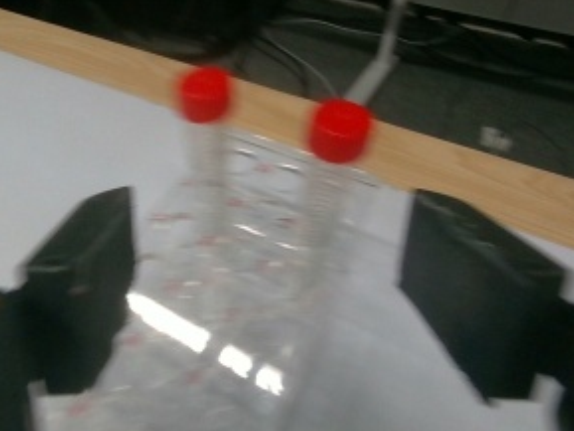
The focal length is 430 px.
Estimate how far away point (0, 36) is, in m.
0.495
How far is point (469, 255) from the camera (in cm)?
7.5
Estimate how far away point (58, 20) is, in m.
1.497
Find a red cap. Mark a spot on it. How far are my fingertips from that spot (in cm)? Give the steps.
Where the fingertips would meet: at (260, 219), depth ≈ 11.2 cm
Red cap: at (342, 124), depth ≈ 13.2 cm
Forward = object depth - fingertip depth = 13.2 - 11.2 = 2.0 cm
Right of the fingertips ≈ 2.7 cm
Down from the fingertips ≈ -2.8 cm
Straight-line distance = √(forward² + right² + down²) = √(2.0² + 2.7² + (-2.8)²) = 4.4 cm
